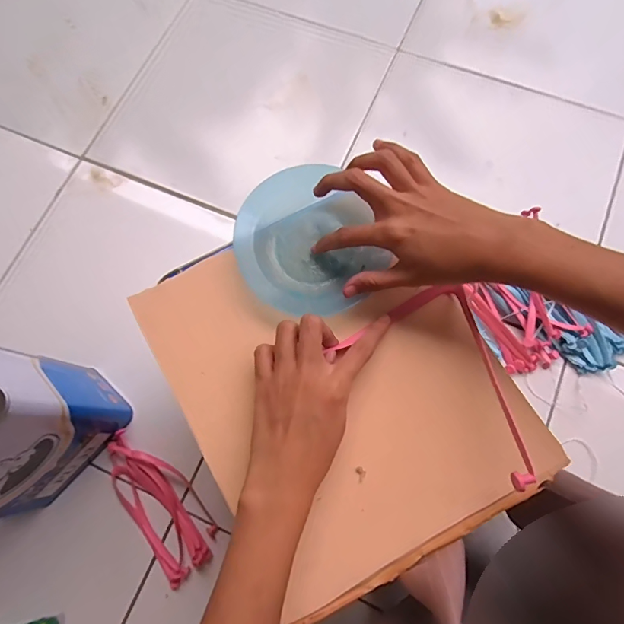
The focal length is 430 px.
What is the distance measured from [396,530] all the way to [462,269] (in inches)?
7.64

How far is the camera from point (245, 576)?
0.261 metres

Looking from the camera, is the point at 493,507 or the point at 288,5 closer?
the point at 493,507

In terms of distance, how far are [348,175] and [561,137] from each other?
0.524m

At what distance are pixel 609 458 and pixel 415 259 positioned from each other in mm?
437

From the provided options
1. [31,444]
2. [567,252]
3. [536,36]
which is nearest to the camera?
[567,252]

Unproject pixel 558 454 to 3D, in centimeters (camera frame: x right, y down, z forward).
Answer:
(18.0, 10.5, 31.4)

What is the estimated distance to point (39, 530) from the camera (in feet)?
1.765

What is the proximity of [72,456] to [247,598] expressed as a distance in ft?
1.175

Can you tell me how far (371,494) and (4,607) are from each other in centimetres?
50.0

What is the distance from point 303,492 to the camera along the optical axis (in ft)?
0.938

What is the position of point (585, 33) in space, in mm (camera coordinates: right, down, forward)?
(475, -483, 745)

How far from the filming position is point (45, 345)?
0.665 m

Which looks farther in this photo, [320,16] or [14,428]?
[320,16]

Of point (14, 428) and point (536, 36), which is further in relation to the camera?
point (536, 36)

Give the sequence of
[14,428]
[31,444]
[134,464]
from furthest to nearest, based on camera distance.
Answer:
[134,464] > [31,444] > [14,428]

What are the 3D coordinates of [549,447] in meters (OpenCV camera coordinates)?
(0.175, 0.100, 0.316)

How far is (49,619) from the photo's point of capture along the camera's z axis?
1.656 feet

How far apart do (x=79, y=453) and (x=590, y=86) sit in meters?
1.020

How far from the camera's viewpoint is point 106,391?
0.550 metres

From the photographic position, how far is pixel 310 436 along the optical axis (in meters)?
0.294

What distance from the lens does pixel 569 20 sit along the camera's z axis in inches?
29.69

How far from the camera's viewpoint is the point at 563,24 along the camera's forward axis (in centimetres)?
76.6
